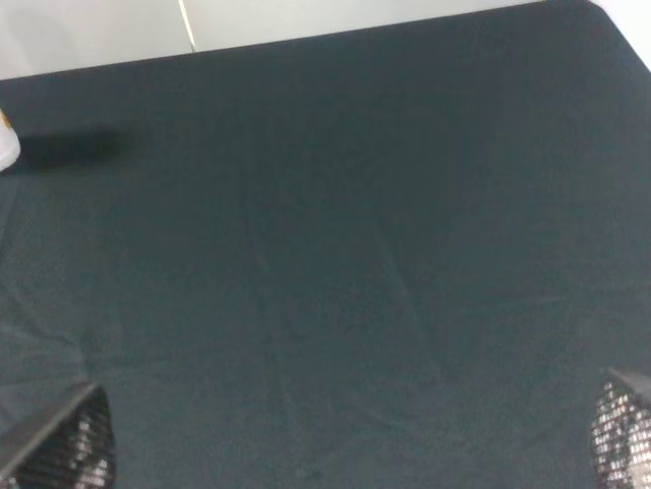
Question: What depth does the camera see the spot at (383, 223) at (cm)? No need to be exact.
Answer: 48 cm.

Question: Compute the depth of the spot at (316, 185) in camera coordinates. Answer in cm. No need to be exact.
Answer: 51 cm.

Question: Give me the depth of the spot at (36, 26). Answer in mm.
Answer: 605 mm.

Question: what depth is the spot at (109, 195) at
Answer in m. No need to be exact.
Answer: 0.52 m.

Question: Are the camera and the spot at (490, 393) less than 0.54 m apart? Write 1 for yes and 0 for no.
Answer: 1

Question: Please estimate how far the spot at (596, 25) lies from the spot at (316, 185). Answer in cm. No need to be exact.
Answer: 35 cm.

